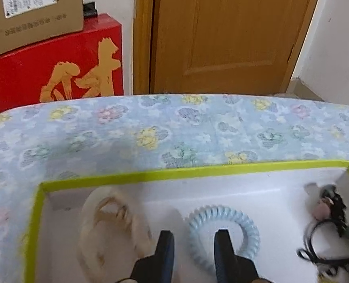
- Is the spot at pixel (278, 56) more in the foreground than the spot at pixel (102, 202)? Reply YES or NO.
- NO.
- How far off is the spot at pixel (135, 94) from whoever took this picture?
- Roughly 95.9 cm from the viewpoint.
- For this image, is the spot at pixel (47, 165) less than 30 cm away from the camera? Reply YES or NO.
- YES.
